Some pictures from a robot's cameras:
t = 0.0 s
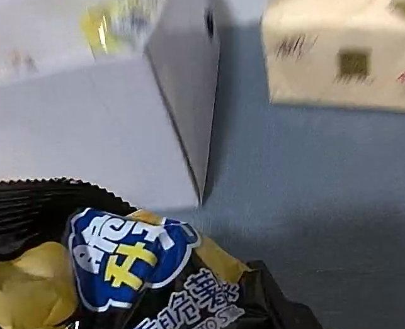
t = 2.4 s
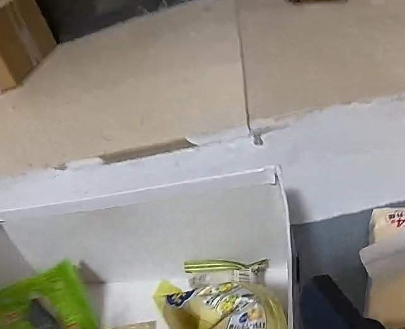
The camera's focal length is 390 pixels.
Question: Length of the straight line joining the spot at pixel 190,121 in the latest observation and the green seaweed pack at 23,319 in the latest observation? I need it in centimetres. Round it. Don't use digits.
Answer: twenty-three centimetres

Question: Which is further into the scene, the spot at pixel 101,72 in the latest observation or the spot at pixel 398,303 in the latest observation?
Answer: the spot at pixel 101,72 in the latest observation

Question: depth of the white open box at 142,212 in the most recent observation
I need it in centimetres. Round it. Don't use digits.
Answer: thirty-two centimetres

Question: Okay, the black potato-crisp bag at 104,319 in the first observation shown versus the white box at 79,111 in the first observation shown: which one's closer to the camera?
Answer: the black potato-crisp bag

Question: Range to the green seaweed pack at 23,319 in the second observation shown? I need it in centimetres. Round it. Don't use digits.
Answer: twenty-nine centimetres

